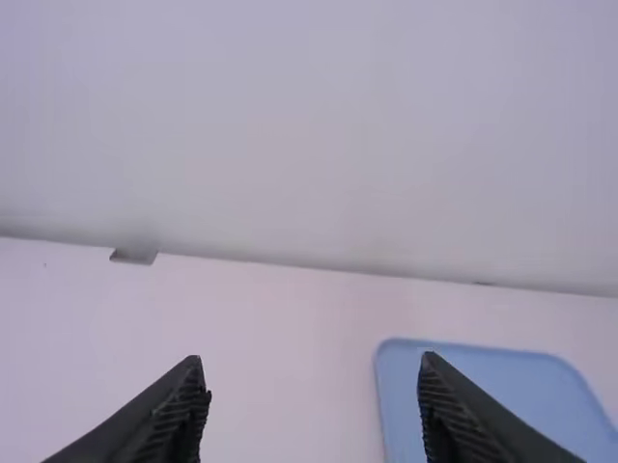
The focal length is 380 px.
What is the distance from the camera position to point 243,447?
371 millimetres

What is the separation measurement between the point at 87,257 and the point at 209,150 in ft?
0.83

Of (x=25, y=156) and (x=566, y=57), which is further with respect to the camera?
(x=25, y=156)

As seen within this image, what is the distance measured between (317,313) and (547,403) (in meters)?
0.30

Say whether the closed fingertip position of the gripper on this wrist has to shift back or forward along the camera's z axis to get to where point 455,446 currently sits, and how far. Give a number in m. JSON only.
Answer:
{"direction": "back", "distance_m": 0.022}

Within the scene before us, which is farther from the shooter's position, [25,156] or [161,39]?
[25,156]

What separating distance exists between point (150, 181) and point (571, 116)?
1.920ft

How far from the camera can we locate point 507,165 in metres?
0.53

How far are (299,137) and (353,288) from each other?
0.24m

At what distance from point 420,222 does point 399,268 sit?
94mm

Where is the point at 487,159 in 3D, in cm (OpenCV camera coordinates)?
(24.7, -10.7, 52.6)

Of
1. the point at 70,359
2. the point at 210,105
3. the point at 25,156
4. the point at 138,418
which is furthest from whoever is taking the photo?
the point at 25,156

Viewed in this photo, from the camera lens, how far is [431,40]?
1.444 ft

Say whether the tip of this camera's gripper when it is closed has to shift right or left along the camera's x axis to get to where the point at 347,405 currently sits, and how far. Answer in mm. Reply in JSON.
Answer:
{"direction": "right", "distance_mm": 40}

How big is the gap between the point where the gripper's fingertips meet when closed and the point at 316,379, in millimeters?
374

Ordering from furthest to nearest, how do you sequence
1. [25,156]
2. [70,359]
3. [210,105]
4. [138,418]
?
[25,156], [210,105], [70,359], [138,418]

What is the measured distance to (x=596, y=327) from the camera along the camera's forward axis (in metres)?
0.57

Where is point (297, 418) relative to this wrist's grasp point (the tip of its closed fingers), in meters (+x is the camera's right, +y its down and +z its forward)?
(-0.014, 0.160, 0.308)

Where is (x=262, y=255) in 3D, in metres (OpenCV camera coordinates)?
(-0.079, 0.032, 0.627)

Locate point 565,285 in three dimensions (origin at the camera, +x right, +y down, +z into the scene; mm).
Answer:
(441, 85, 649)

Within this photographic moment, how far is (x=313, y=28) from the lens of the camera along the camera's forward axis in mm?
436

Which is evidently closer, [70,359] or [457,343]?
[70,359]

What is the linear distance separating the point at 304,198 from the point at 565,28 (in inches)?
14.88

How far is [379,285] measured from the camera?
598 mm

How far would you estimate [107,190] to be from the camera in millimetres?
566

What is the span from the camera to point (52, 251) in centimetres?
57.1

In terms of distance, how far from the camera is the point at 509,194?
555mm
